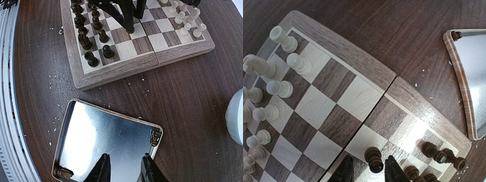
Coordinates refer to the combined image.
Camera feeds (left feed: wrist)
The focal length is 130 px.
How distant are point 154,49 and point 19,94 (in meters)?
0.292

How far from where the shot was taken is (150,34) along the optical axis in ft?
0.692

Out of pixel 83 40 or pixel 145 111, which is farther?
pixel 145 111

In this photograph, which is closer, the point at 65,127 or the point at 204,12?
the point at 65,127

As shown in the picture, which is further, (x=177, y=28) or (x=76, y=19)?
(x=177, y=28)

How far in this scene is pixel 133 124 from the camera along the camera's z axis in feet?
0.699

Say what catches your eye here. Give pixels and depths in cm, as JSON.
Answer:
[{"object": "metal tray", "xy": [76, 113], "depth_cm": 21.5}]

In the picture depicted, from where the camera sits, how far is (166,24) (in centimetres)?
21.5

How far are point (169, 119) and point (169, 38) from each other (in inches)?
5.73

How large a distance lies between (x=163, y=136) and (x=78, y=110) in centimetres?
15.8

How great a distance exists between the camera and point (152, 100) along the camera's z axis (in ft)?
0.726

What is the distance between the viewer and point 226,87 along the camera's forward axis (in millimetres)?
225

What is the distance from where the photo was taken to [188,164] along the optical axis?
0.204m

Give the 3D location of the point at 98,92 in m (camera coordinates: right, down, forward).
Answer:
(-0.043, 0.005, 0.223)

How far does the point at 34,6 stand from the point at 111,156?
16.86 inches

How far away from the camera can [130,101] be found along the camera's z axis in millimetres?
221

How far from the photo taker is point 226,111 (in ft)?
0.713

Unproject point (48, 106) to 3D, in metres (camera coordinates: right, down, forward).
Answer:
(-0.144, 0.031, 0.219)
